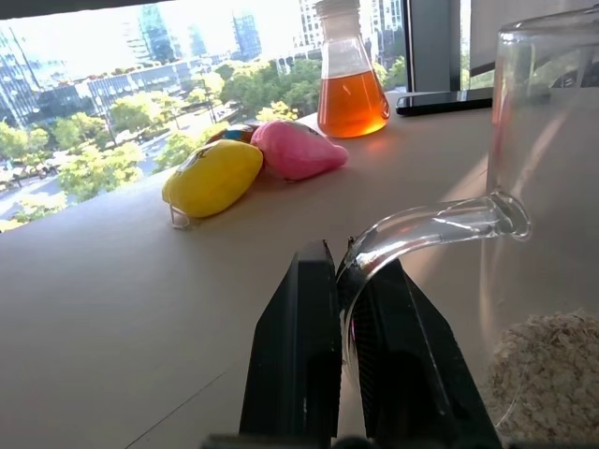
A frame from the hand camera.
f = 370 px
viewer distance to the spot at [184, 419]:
16.2 centimetres
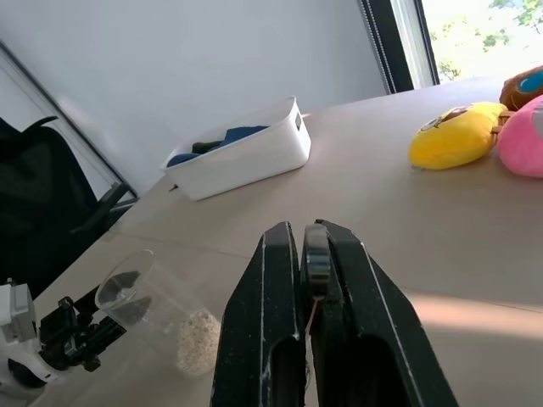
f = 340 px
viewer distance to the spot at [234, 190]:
57.7 centimetres
